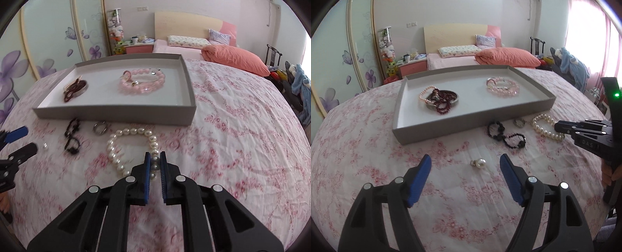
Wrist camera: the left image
The 3D distance between the grey tray at [116, 112] and the surface at [151, 171] comes to 8.1 cm.
The camera is separated from the surface at [151, 171] by 11.6 cm.
The range from the camera to the grey tray at [116, 112] is 14.2 cm.
